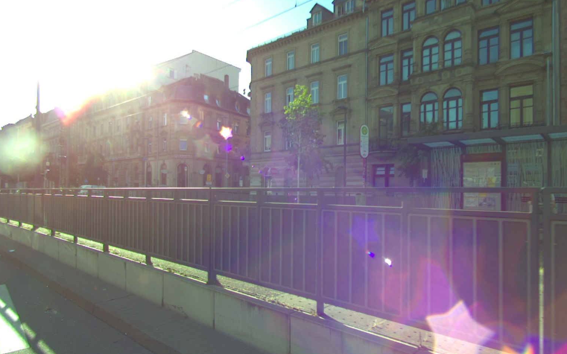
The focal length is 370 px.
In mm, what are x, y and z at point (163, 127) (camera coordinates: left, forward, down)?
(16750, 51579, -6669)

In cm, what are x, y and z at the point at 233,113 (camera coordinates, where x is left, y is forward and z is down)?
(757, 5636, -936)

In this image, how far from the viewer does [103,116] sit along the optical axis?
64.4 metres

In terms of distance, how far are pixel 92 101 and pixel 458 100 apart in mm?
64700

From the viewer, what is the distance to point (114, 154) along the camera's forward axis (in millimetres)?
61618

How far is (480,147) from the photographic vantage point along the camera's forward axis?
41.9 feet

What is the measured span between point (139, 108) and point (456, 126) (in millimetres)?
45009

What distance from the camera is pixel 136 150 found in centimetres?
5698

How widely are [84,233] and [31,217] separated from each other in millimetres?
3512

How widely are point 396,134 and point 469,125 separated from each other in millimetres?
5423

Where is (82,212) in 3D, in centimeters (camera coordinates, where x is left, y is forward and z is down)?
(351, 640, 61)

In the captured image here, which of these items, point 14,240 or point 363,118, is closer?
point 14,240

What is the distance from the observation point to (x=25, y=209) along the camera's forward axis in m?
9.22

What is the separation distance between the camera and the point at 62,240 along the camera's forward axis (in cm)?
709

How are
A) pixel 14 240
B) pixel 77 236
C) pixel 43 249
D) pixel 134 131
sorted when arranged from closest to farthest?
pixel 77 236
pixel 43 249
pixel 14 240
pixel 134 131

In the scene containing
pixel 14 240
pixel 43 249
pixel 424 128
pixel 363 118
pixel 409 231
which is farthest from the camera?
pixel 363 118

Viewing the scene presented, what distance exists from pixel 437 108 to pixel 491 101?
323cm

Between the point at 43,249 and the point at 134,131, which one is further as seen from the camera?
the point at 134,131

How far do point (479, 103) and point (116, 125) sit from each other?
180 feet

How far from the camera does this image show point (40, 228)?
8.12 m

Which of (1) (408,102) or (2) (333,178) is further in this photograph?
(2) (333,178)

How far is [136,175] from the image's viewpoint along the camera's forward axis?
56.3 m

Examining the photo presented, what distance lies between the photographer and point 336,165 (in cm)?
3191
